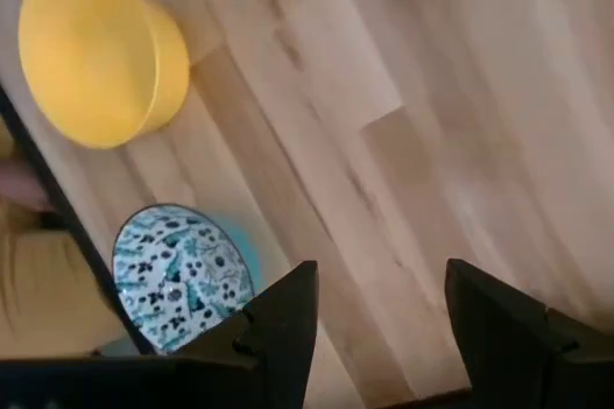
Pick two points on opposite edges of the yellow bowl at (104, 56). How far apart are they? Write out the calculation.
Actual size ~ 12.2 cm
Edge pixels: (25, 73), (188, 73)
Size in pixels = 188 - 25 = 163 px
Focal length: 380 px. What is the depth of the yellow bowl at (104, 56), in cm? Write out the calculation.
Distance from the camera = focal length * actual size / size in pixels = 380 * 12.2 / 163 = 28.4 cm
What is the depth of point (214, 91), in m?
0.278
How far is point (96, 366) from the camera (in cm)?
3.6
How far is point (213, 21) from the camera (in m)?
0.266
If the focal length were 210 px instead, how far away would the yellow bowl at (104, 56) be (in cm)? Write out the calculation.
Distance from the camera = focal length * actual size / size in pixels = 210 * 12.2 / 163 = 15.7 cm
